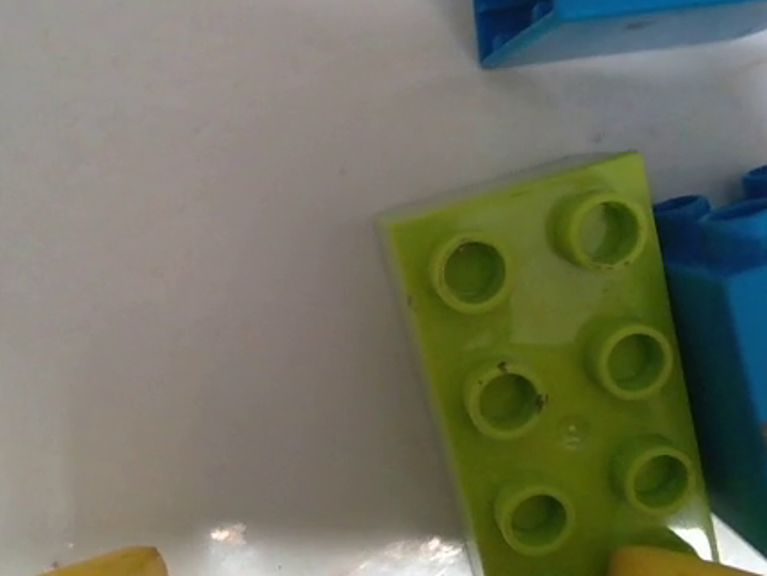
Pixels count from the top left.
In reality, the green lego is 1.2 in wide.
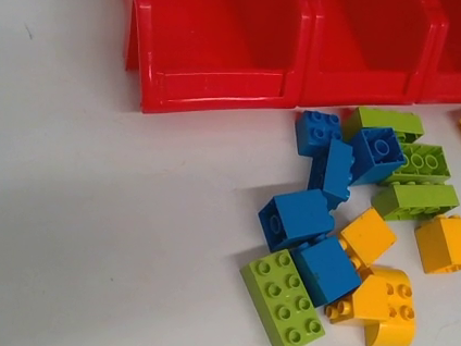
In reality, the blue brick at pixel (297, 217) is 1.9 in wide.
